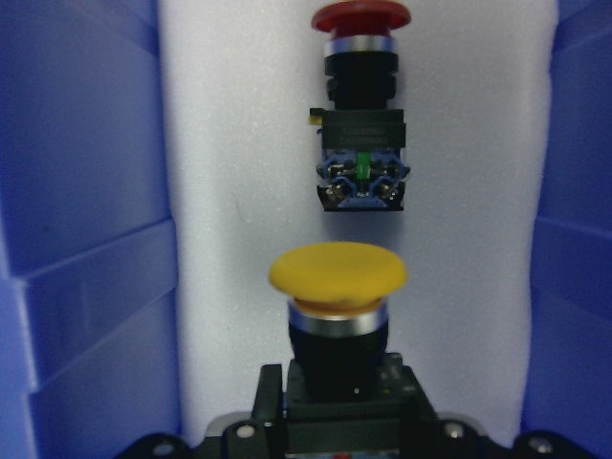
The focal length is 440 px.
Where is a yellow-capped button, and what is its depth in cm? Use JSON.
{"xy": [342, 274], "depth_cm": 13.6}
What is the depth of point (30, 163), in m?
0.113
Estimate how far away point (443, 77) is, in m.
0.195
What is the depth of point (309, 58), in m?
0.195
